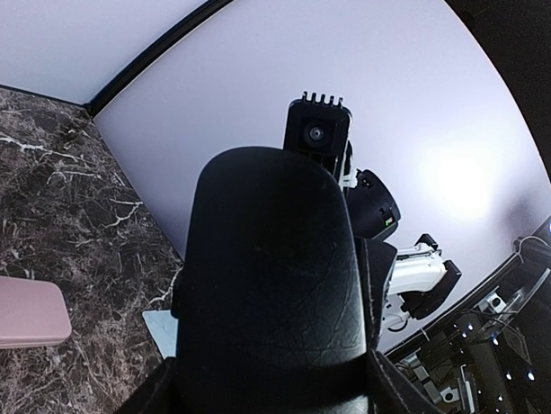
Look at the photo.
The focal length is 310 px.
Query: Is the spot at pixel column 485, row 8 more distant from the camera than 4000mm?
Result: no
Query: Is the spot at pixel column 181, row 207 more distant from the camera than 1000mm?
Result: no
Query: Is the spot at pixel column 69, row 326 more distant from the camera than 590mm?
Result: no
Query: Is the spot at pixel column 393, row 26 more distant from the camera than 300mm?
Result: yes
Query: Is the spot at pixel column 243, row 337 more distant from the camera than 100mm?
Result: no
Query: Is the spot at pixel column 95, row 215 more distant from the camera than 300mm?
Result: yes
